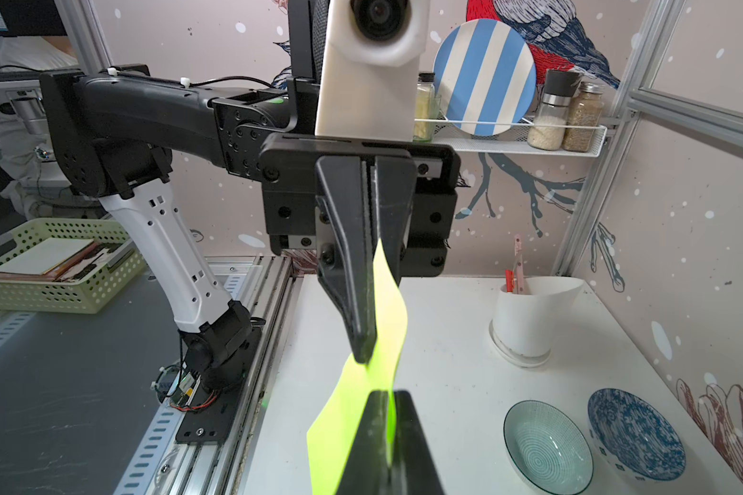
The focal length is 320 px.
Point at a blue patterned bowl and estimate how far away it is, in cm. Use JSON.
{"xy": [637, 442], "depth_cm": 48.3}
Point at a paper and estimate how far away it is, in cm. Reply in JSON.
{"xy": [377, 373], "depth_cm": 9.6}
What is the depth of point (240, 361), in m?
0.525
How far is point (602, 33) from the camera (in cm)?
61.8
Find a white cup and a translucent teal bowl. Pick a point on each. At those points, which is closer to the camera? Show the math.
White cup: at (526, 321), depth ≈ 54.5 cm
Translucent teal bowl: at (548, 450), depth ≈ 45.7 cm
Comparison: 45.7 < 54.5
Answer: translucent teal bowl
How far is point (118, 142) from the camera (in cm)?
33.5
